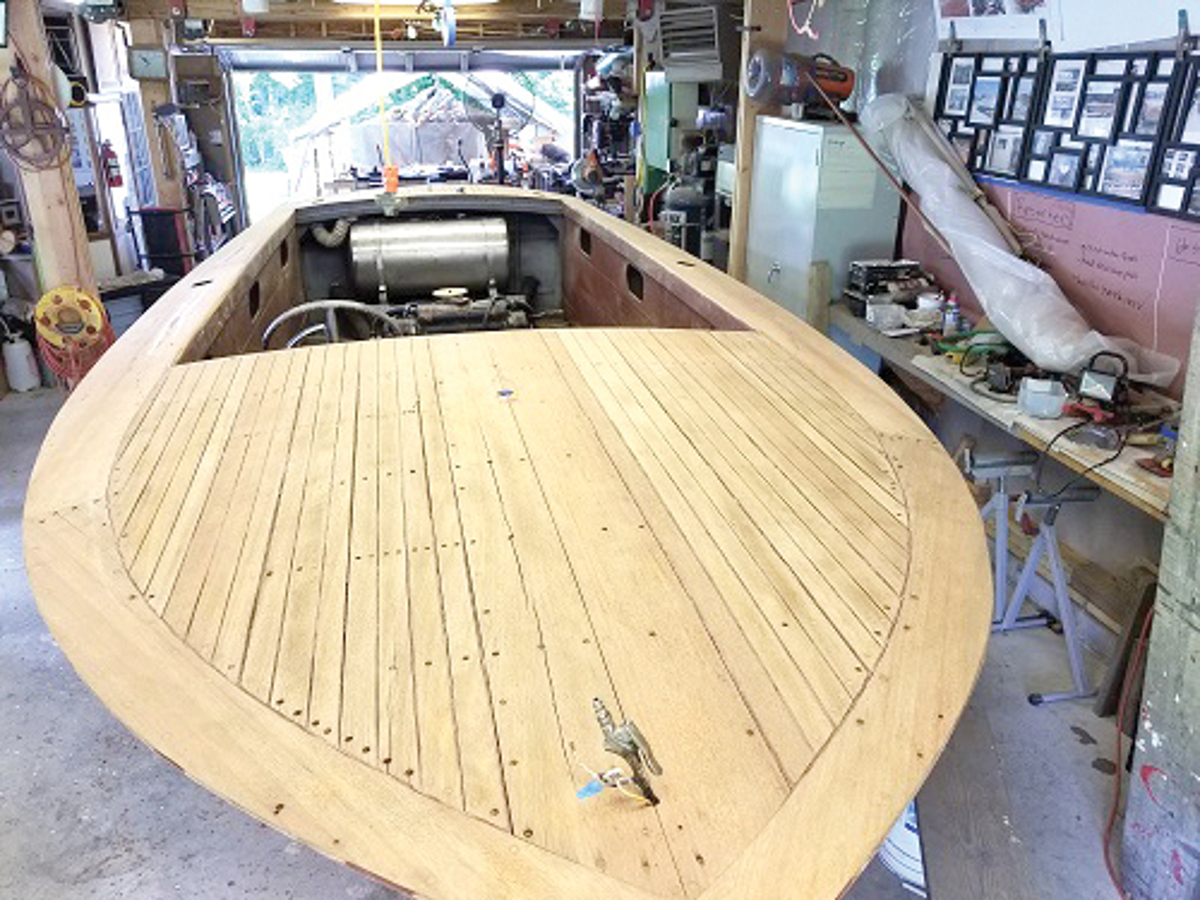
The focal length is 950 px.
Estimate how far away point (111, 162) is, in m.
7.527
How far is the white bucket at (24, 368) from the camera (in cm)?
518.4
